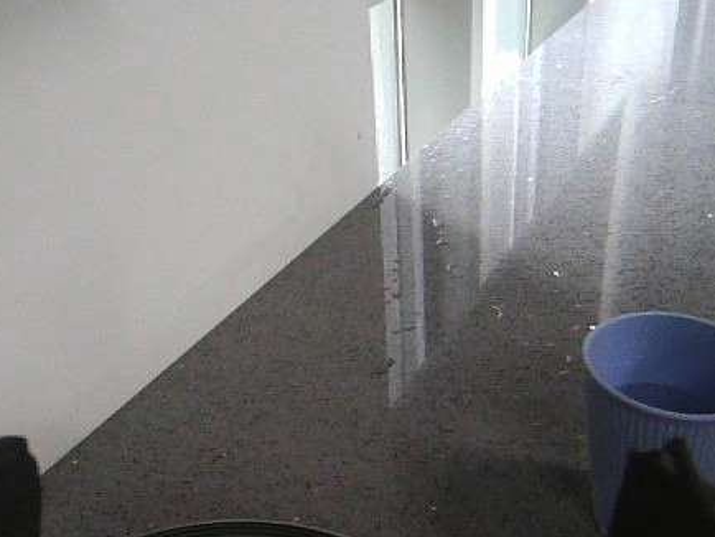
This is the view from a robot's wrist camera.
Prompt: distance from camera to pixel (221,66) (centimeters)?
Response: 55.1 cm.

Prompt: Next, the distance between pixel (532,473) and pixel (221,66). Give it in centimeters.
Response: 33.0 cm.

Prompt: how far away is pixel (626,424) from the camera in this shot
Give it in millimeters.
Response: 375 mm.

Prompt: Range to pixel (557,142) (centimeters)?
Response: 88.6 cm.

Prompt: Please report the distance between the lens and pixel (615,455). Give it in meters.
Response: 0.391 m.

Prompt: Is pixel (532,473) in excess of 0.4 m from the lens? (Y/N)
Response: Y.

